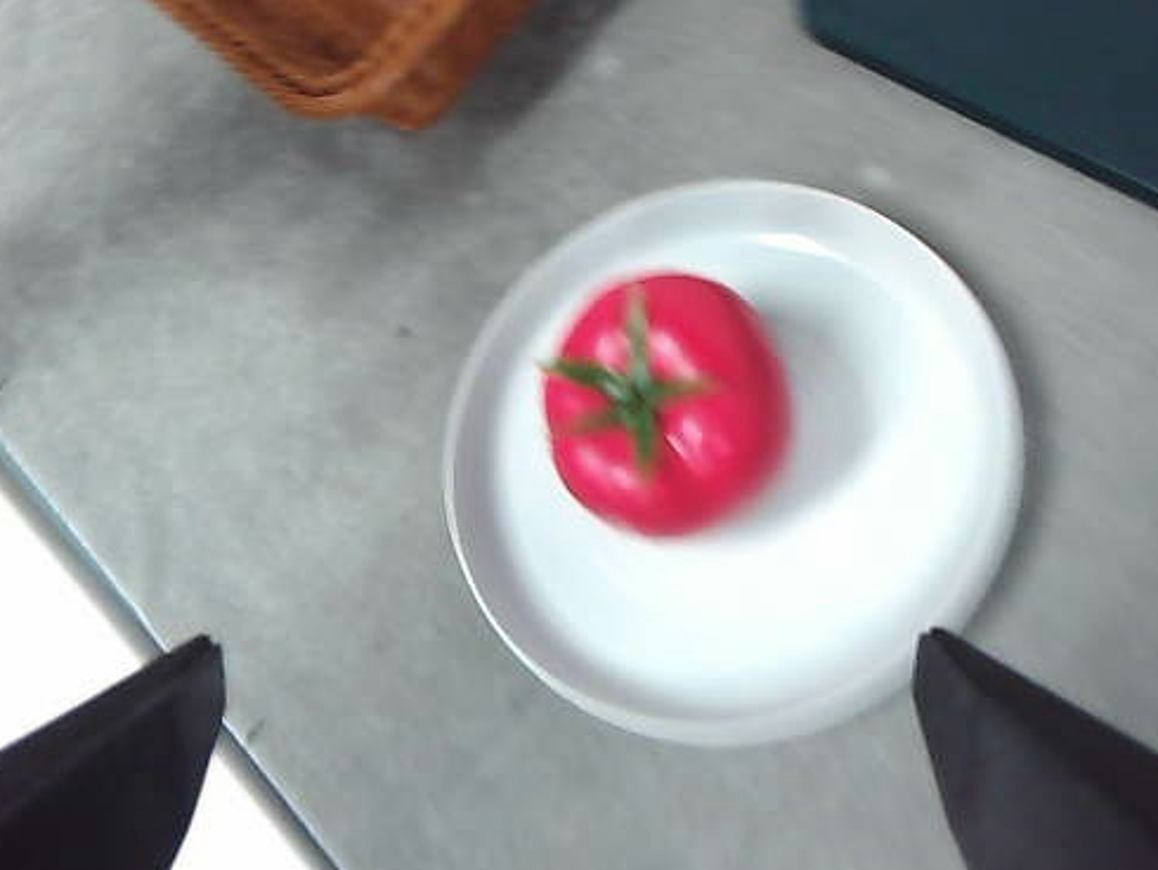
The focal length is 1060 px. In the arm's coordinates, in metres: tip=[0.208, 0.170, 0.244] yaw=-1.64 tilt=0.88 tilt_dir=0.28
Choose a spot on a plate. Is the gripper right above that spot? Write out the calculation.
Plate: pixel (882, 556)
Spot straight below the gripper: (858, 818)
Error right in the image ≈ 0.017 m
Error up in the image ≈ 0.073 m
Image right, in the arm's axes = (cos(yaw), sin(yaw)) = (cos(-1.64), sin(-1.64)) = (-0.069, -0.998)
Image up, in the arm's axes = (-sin(yaw), cos(yaw)) = (0.998, -0.069)
Move = error right * image right + error up * image up = 0.017 * (-0.069, -0.998) + 0.073 * (0.998, -0.069) = (0.072, -0.022) m
New position = tip + move = (0.208, 0.170) + (0.072, -0.022) = (0.280, 0.148) m
Length of the move = sqrt(0.072^2 + (-0.022)^2) = 0.075 m
Lined up (within 0.02 m)? 0.075 >= 0.02, so no
